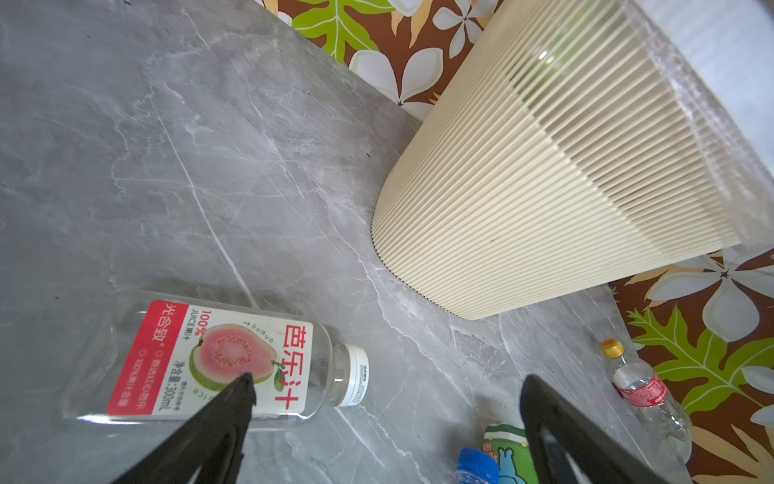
sideways + vertical offset from gripper axis to the beige slatted plastic bin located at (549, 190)
Use m.
=> Pointing the fingers straight at the beige slatted plastic bin calls for a shift of 0.110 m right and 0.033 m up.
From the wrist camera view, how far is the white cap located at (358, 358) from the fingertips? Use m.
=> Right now, the white cap located at (358, 358) is 0.111 m from the gripper tips.
State the distance between the gripper fingertips and the guava-juice bottle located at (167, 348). Use m.
=> The Euclidean distance from the gripper fingertips to the guava-juice bottle is 0.124 m.
